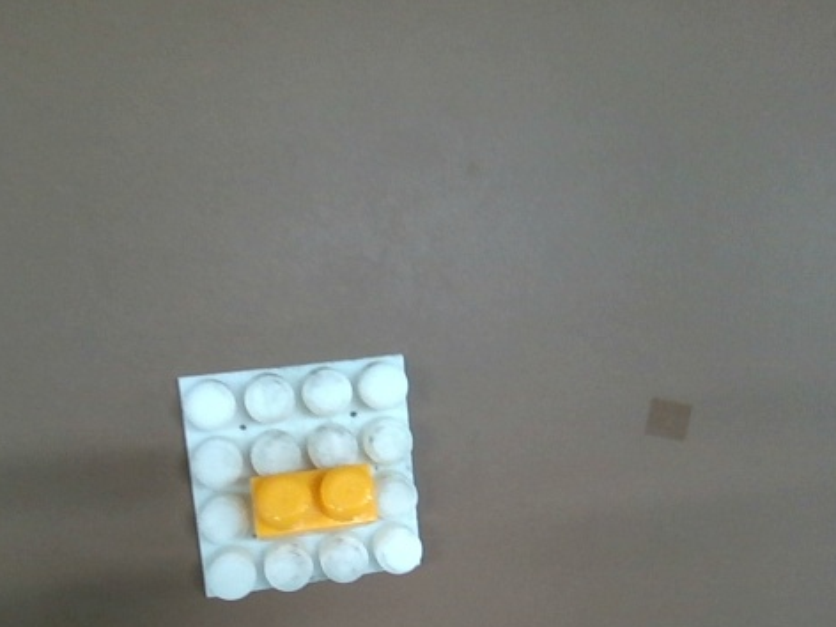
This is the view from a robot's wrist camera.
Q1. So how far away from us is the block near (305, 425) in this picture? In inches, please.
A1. 15.3 inches

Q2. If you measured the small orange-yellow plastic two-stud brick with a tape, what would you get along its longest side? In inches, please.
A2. 2.4 inches

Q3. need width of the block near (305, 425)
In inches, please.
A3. 4.9 inches

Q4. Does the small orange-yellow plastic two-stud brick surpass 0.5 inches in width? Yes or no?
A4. yes

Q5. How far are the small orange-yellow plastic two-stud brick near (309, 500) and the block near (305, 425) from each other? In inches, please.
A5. 2.4 inches

